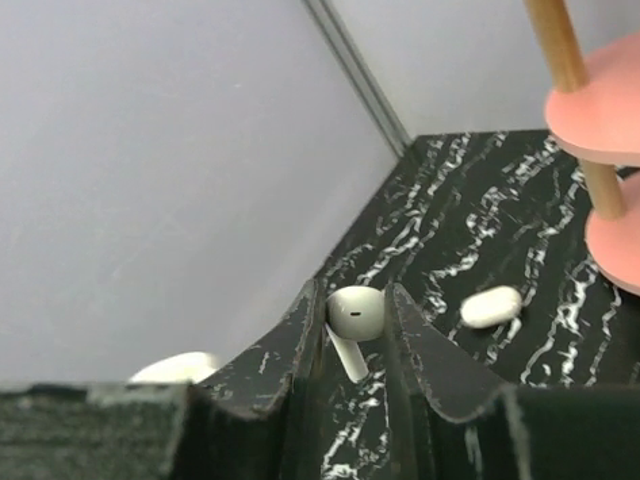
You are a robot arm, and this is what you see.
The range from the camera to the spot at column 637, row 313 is 48.7 cm.
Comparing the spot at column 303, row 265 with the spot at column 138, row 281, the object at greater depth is the spot at column 303, row 265.
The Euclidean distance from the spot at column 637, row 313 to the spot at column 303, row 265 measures 49.6 cm.
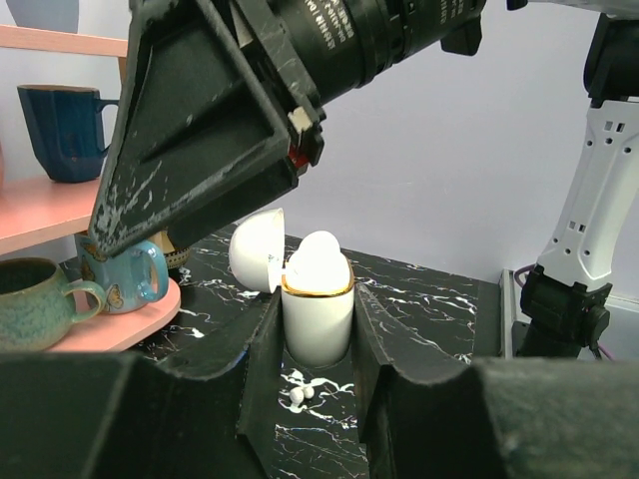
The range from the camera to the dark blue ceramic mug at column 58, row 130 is 45.1 cm.
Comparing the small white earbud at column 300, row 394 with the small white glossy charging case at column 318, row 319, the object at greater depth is the small white earbud.
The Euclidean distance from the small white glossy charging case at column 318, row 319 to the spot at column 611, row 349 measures 65.6 cm.
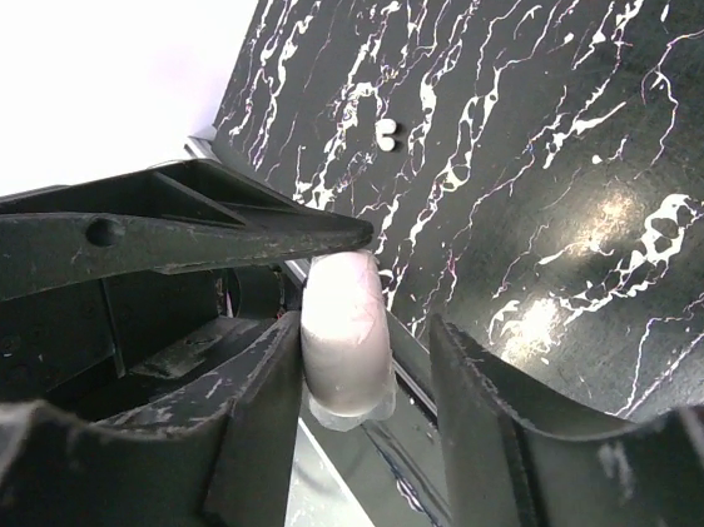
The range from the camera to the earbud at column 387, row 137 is 44.8 cm.
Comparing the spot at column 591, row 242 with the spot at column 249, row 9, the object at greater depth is the spot at column 249, row 9.
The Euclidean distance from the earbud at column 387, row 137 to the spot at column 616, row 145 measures 20.1 cm.
